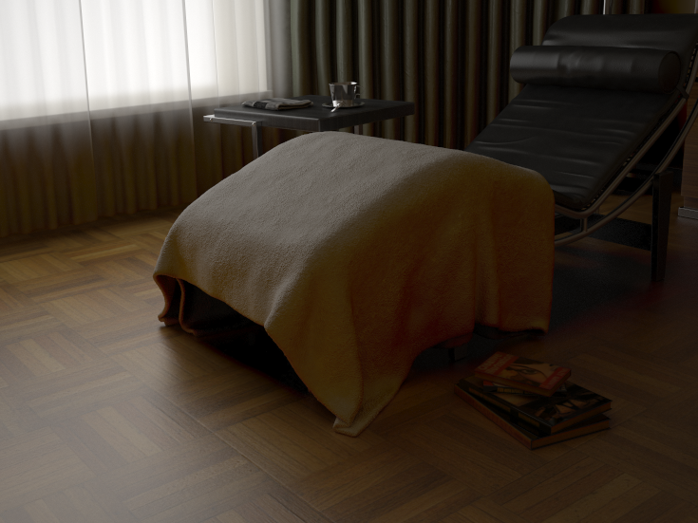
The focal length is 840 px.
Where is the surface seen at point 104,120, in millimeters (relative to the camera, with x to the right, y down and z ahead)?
(-986, -571, 3309)

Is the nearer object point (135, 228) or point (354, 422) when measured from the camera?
point (354, 422)

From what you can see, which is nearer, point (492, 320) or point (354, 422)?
point (354, 422)

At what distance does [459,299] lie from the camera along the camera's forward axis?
2.04 m

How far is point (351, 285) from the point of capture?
6.01 feet

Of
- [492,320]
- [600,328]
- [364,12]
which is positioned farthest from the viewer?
[364,12]

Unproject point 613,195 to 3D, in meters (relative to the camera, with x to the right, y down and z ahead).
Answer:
(1.16, -0.30, 3.77)

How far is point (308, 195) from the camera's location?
200 centimetres

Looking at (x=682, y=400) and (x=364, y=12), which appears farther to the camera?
(x=364, y=12)

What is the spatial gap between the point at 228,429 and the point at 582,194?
1.24m

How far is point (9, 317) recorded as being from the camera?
96.2 inches

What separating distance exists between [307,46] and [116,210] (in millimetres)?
1130

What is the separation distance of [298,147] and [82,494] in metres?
1.09

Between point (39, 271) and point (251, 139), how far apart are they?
128cm

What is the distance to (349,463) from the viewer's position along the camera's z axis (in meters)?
1.67

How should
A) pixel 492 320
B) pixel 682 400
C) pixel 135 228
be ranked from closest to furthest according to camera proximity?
pixel 682 400, pixel 492 320, pixel 135 228

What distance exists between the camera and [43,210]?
324 cm

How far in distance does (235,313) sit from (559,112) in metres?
1.26

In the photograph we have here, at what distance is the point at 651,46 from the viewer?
8.73 feet

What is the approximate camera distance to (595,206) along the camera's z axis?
95.0 inches

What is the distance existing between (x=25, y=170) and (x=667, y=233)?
2.28m

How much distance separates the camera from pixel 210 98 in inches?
141

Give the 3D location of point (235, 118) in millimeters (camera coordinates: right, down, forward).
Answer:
(-392, -498, 2870)
